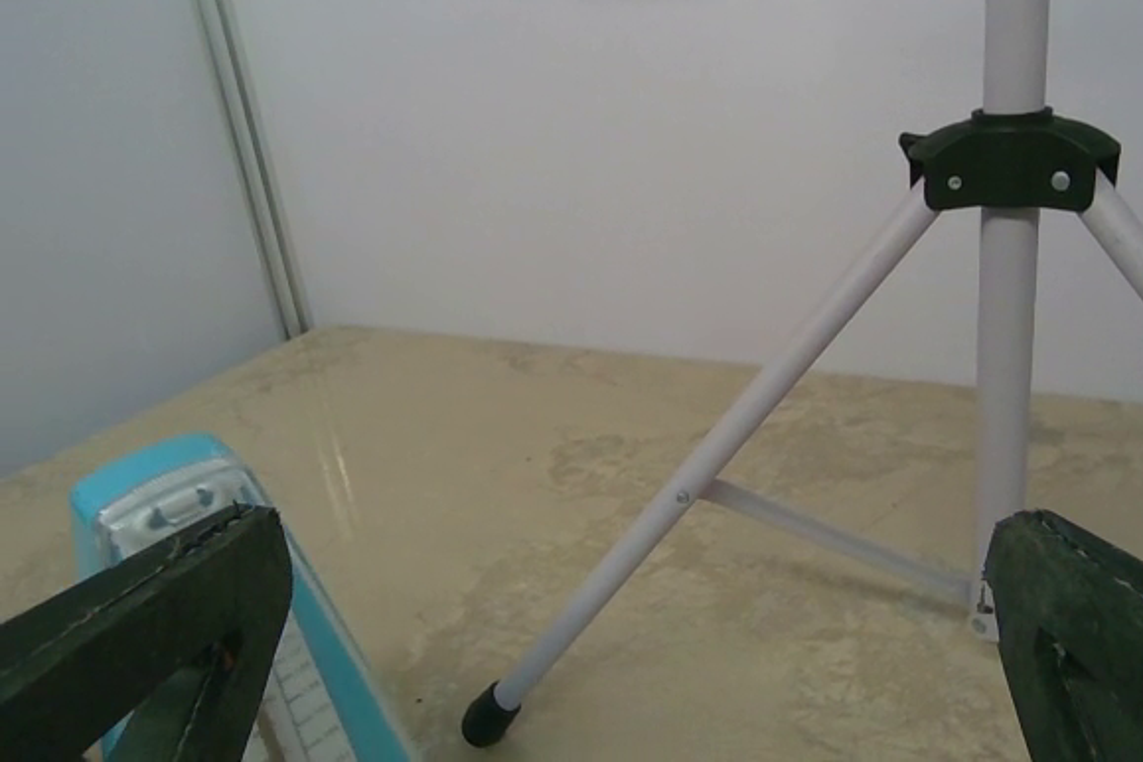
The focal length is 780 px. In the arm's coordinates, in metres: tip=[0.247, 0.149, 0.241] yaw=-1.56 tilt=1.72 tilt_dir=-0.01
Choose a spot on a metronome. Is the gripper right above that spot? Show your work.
Metronome: at (180, 496)
Spot straight below the gripper: below the image
Gap right in the image ≈ -0.124 m
Gap up in the image ≈ 0.092 m
Image right, in the arm's axes = (cos(yaw), sin(yaw)) = (cos(-1.56), sin(-1.56)) = (0.011, -1.000)
Image up, in the arm's axes = (-sin(yaw), cos(yaw)) = (1.000, 0.011)
Move = gap right · image right + gap up · image up = -0.124 · (0.011, -1.000) + 0.092 · (1.000, 0.011) = (0.091, 0.125) m
New position = tip + move = (0.247, 0.149) + (0.091, 0.125) = (0.338, 0.274) m
Distance to move = √(0.091² + 0.125²) = 0.155 m
Lined up (within 0.02 m)? 0.155 ≥ 0.02, so no
